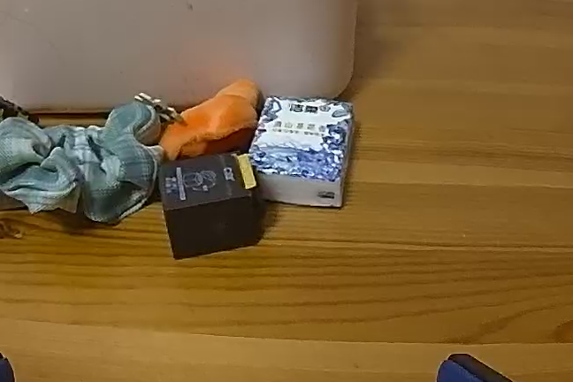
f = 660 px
The width of the small black box near (211, 202) is 40 mm.
From where the picture was taken, the green cloth is about 301 mm away.
The orange toy sits 320 mm from the camera.
